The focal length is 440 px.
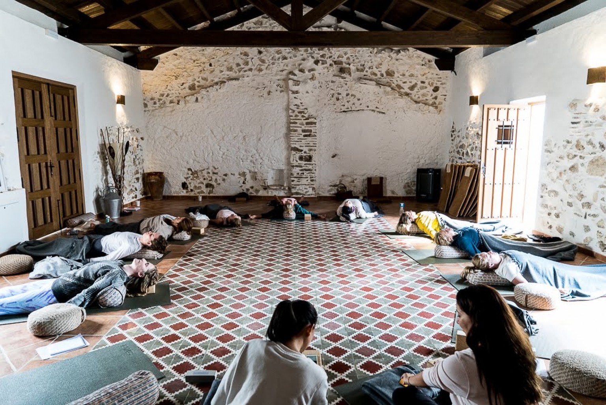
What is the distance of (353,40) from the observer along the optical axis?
25.6 feet

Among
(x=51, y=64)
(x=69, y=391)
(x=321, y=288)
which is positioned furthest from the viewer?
(x=51, y=64)

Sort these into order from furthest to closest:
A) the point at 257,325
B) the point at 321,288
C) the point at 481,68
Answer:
the point at 481,68, the point at 321,288, the point at 257,325

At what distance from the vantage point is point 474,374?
1761 millimetres

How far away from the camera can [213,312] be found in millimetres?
3855

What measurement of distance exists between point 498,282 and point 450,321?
1105 mm

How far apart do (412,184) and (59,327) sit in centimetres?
890

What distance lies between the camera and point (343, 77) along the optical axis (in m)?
10.5

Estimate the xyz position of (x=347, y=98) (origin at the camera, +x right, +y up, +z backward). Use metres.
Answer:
(1.07, 2.48, -10.57)

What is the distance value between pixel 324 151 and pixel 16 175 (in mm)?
6593

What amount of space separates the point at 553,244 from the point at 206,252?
4.46 meters

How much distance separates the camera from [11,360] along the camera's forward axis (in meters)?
3.02

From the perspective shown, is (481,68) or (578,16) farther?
(481,68)

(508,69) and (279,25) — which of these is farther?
(279,25)

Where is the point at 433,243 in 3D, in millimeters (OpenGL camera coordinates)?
(1854, -586, -6273)

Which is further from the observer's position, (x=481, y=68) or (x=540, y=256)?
(x=481, y=68)

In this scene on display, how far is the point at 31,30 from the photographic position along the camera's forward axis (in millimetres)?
6215

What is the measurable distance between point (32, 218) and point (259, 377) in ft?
19.3

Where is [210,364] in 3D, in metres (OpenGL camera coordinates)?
(-0.62, -1.09, -2.96)

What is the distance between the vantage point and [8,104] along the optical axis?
18.8 feet

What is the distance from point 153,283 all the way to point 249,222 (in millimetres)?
3609

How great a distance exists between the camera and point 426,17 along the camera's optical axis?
28.8ft

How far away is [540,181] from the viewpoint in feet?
22.0
